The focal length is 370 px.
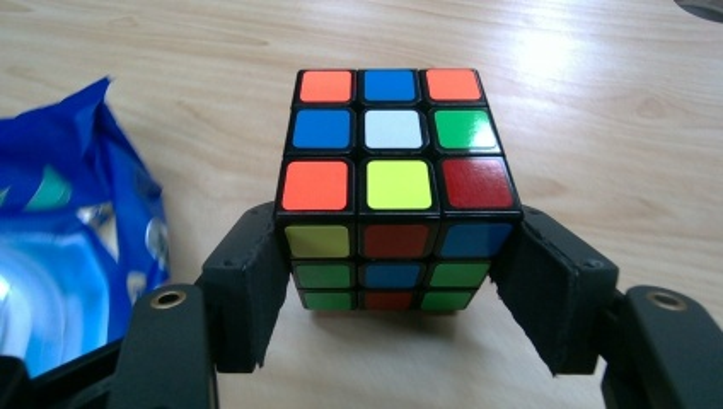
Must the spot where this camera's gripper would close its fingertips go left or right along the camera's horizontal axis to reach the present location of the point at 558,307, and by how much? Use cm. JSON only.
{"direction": "right", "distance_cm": 2.9}

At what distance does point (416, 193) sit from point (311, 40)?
173 mm

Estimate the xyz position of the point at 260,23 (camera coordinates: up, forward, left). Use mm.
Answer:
(113, 230, 63)

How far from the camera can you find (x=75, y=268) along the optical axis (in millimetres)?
139

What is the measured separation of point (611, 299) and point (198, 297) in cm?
7.3

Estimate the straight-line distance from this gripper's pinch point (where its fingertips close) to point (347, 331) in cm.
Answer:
4.3

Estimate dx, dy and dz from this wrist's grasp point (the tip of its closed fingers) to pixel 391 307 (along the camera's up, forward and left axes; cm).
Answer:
(-2.8, 1.2, -0.1)

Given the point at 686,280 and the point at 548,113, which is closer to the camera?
the point at 686,280

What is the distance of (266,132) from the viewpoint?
0.18 metres

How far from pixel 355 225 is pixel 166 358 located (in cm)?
4.0

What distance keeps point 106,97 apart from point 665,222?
27.2 centimetres

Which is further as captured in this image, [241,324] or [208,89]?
[208,89]

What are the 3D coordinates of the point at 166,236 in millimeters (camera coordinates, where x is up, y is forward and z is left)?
(-12, 143, 75)

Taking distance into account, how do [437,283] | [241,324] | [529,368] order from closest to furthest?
[241,324] → [437,283] → [529,368]

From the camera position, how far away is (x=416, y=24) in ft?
0.72

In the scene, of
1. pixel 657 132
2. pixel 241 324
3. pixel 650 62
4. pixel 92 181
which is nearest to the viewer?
pixel 241 324

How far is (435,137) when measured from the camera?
0.09 metres

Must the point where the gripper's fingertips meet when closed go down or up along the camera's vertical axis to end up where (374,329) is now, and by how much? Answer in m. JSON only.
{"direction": "down", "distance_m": 0.037}

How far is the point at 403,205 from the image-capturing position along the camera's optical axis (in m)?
0.08

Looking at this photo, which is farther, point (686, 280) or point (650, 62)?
point (650, 62)

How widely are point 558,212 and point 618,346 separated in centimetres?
9.5

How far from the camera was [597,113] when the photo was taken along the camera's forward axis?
0.18 m

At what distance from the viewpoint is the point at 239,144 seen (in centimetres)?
17.7

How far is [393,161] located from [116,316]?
10.4cm

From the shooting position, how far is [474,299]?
0.13m

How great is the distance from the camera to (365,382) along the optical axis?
119mm

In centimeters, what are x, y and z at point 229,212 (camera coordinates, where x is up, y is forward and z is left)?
(-0.3, 15.6, 5.5)
